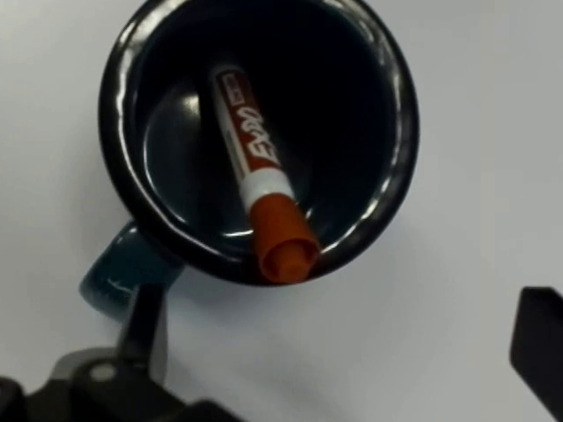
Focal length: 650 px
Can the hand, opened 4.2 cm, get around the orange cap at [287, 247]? yes
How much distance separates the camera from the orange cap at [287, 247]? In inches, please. Looks like 7.7 in.
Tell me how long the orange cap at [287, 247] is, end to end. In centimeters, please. My estimate is 3.0 cm.
